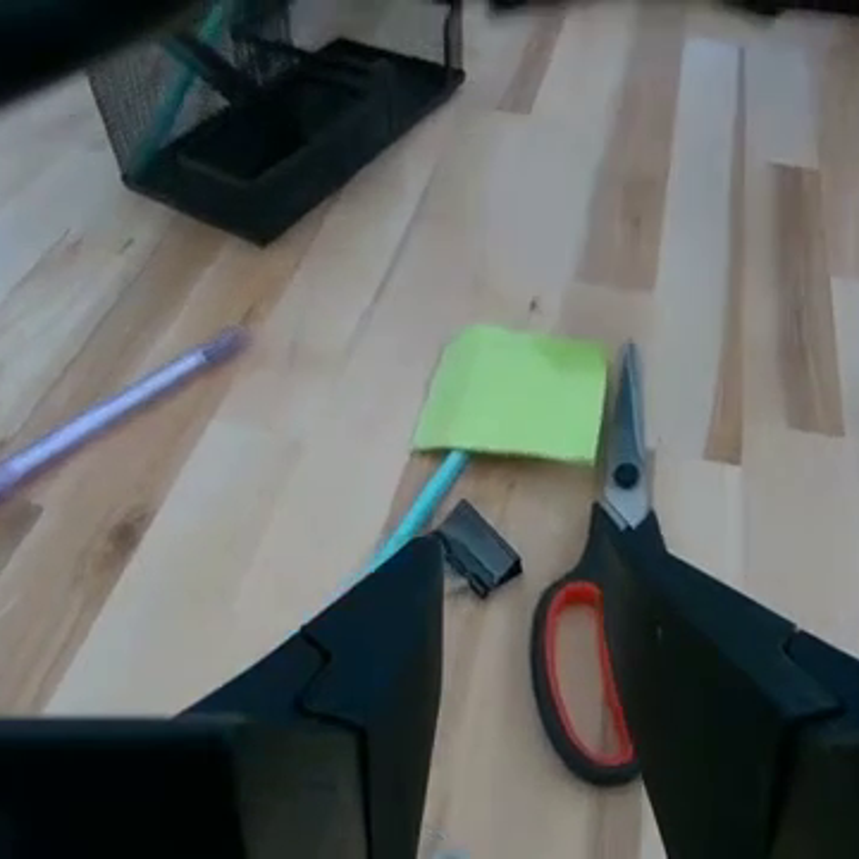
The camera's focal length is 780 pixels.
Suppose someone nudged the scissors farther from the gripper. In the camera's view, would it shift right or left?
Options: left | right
right
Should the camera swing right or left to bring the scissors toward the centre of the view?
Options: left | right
right
